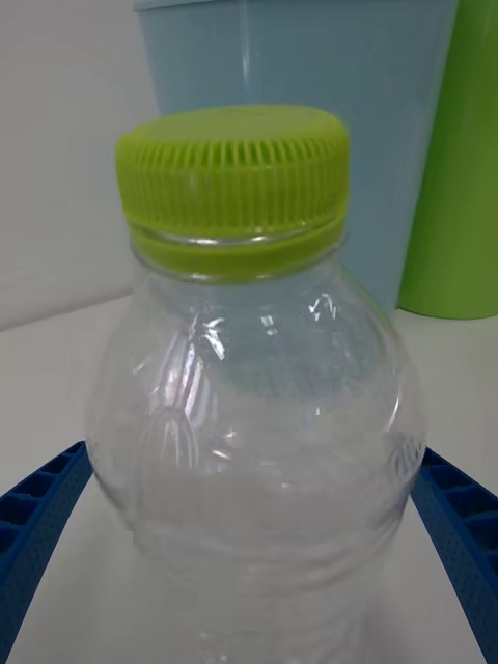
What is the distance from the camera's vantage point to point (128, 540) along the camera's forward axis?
21.2 centimetres

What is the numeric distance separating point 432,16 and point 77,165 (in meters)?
0.27

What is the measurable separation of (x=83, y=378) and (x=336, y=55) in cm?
26.8

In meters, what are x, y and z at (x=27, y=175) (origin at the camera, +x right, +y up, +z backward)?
(-0.171, 0.123, -0.314)

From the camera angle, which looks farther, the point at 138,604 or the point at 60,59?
the point at 60,59

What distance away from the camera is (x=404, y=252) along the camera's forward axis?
0.26 m

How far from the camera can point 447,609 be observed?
17.5cm

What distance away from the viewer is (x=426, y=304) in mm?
337

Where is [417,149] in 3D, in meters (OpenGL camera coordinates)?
(0.088, 0.095, -0.209)

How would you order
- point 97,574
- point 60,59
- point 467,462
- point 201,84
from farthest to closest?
point 60,59, point 467,462, point 97,574, point 201,84

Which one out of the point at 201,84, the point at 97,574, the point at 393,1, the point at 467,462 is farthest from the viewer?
the point at 467,462

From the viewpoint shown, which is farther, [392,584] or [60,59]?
[60,59]

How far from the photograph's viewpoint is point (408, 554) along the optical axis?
0.20 m

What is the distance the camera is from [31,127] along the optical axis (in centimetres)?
29.8

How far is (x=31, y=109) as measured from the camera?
11.52 inches

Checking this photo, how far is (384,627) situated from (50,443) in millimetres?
217

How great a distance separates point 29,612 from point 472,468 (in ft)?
0.79

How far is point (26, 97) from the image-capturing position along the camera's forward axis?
287 millimetres

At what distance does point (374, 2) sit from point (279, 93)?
0.144 ft

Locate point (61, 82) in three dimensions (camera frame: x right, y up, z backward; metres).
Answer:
(-0.134, 0.182, -0.291)

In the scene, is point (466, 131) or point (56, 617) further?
point (466, 131)

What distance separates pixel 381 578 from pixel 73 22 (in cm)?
38.4

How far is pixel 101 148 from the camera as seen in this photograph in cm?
32.4
